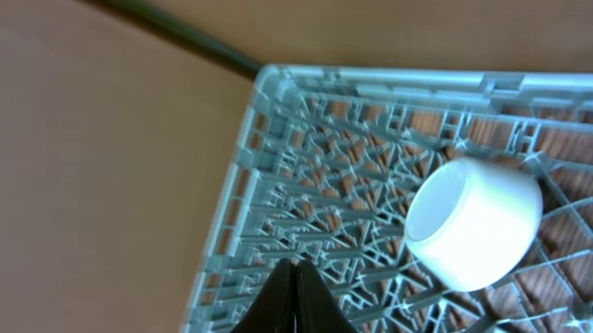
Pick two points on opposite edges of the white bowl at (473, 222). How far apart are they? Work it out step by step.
True size ≈ 10.6 cm
Opposite edges: (429, 270), (516, 171)
Size in pixels = sqrt((516 - 429)^2 + (270 - 171)^2) = 132 px
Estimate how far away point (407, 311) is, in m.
0.340
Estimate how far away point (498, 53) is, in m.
0.256
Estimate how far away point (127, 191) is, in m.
0.457
